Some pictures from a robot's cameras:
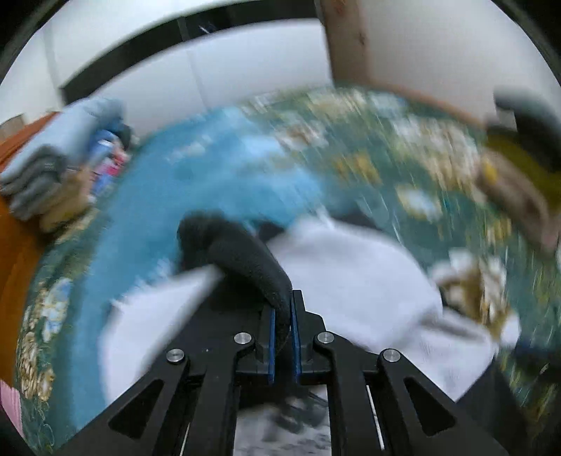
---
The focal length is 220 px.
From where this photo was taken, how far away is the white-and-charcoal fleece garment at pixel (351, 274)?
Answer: 0.198 m
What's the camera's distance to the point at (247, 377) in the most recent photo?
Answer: 0.064 m
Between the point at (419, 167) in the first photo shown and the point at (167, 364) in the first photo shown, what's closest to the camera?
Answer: the point at (167, 364) in the first photo shown
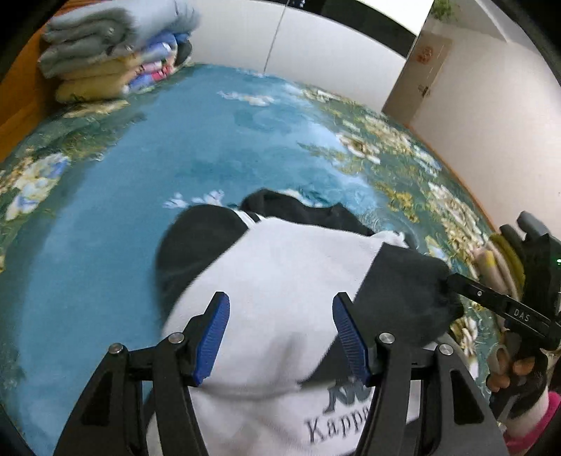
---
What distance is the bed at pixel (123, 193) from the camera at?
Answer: 0.258 m
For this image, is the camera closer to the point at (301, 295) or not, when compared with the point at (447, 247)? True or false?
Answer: true
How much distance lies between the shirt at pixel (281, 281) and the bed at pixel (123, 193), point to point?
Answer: 0.272 m
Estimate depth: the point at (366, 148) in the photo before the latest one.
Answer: 0.429 m
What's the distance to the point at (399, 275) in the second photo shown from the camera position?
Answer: 0.208 m
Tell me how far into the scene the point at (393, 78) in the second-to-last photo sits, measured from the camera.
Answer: 1.741 m
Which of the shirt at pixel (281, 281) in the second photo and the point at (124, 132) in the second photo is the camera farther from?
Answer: the point at (124, 132) in the second photo
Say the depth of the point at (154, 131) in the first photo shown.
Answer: 1.131 m
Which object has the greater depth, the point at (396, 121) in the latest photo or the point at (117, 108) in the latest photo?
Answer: the point at (396, 121) in the latest photo
